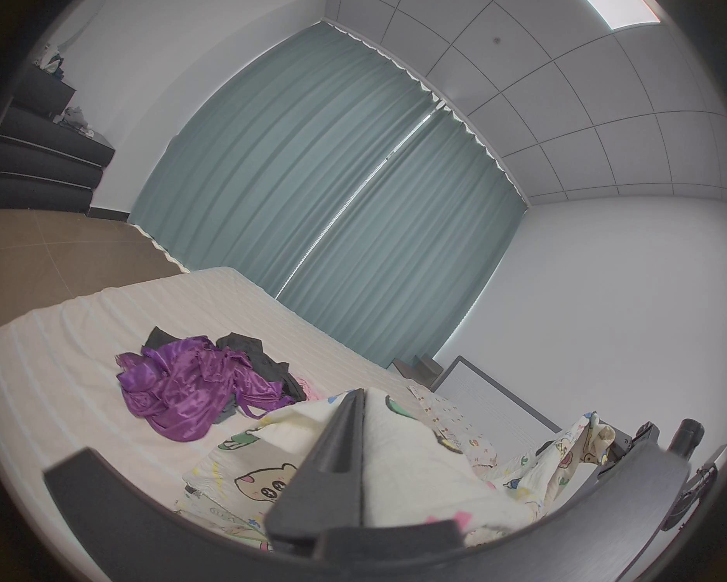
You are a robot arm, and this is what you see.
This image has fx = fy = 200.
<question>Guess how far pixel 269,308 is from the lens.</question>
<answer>1.1 meters.</answer>
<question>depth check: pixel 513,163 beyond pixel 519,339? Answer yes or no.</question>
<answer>Yes</answer>
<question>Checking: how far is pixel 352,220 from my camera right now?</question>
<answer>That's 1.6 meters.</answer>
